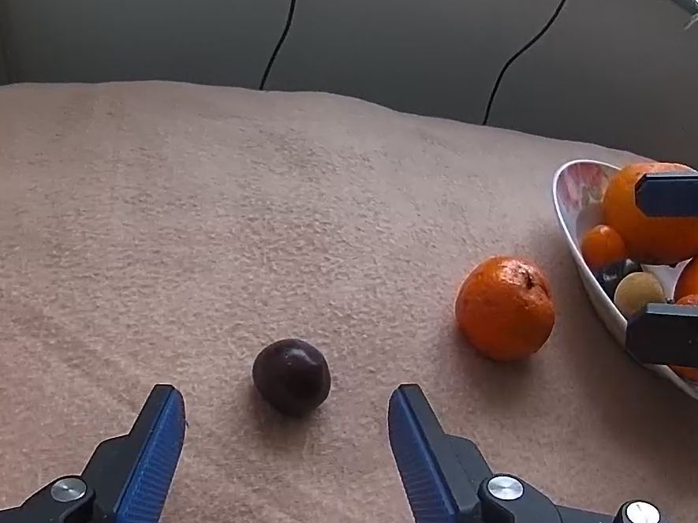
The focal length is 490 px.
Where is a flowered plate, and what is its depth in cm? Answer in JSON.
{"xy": [572, 194], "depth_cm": 23.6}
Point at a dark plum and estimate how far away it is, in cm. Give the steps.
Location: (291, 375)
Endpoints: (263, 348), (320, 405)
Size in pixels = √((320 - 263)² + (405 - 348)²) = 81 px
Real size ≈ 2.5 cm
Depth = focal length · real size / size in pixels = 490 · 2.5 / 81 = 15.1 cm
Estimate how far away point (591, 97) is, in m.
0.48
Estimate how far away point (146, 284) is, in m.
0.17
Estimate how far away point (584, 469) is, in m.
0.15
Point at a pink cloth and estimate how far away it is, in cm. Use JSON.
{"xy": [58, 237], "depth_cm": 17.6}
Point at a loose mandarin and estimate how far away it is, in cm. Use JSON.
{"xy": [505, 308], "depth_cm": 16.3}
